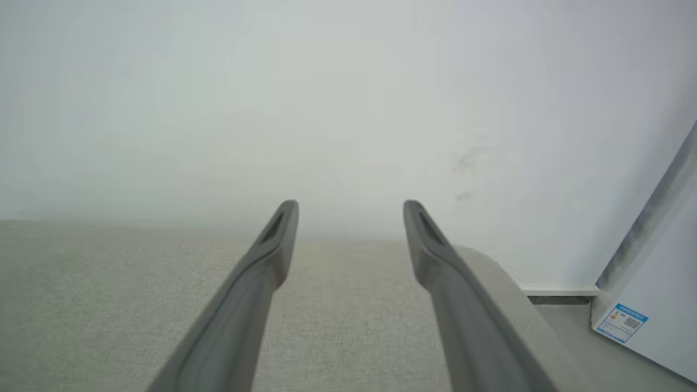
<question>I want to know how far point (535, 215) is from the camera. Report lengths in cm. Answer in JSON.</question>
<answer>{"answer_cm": 69.6}</answer>
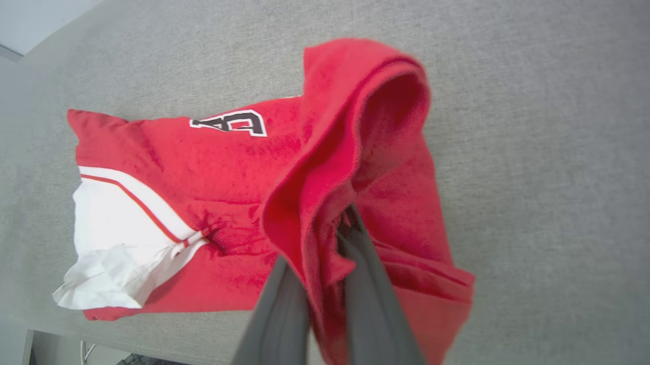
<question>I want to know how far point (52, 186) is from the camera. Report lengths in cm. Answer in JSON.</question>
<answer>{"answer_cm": 26.7}</answer>
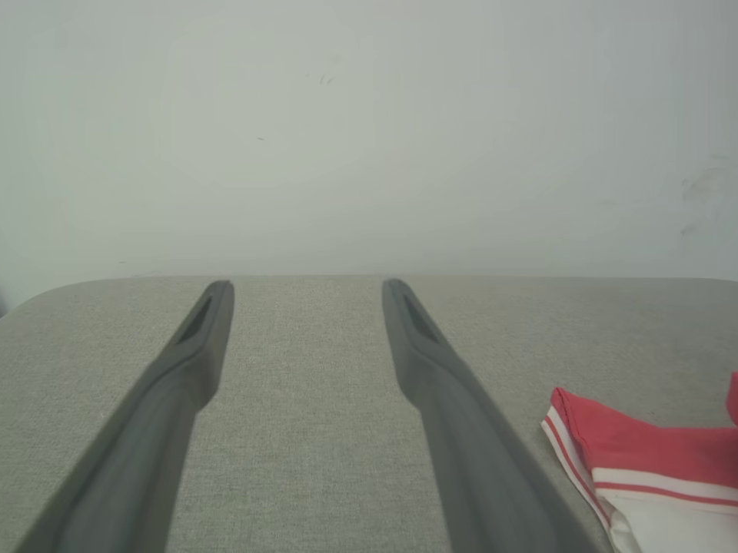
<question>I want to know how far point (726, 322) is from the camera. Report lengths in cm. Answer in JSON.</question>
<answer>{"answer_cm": 47.6}</answer>
